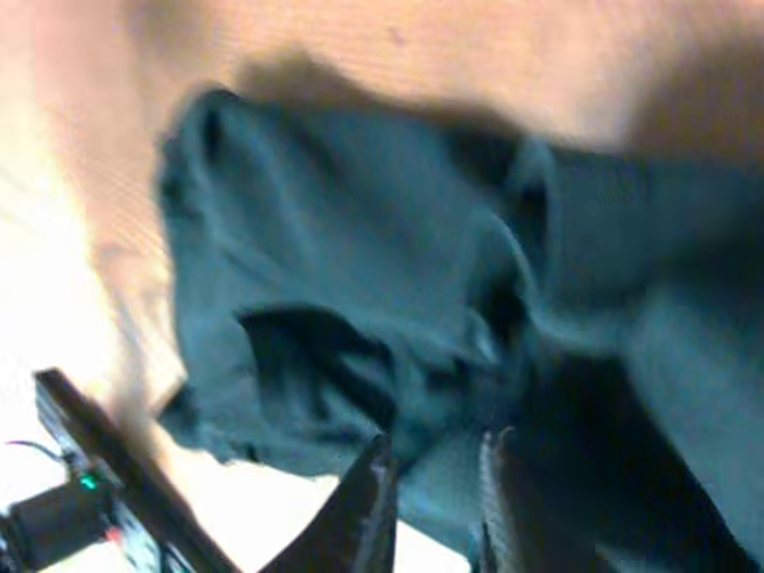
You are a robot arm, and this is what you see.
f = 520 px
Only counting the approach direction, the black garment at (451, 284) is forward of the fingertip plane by 8 centimetres.
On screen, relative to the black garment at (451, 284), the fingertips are lower.
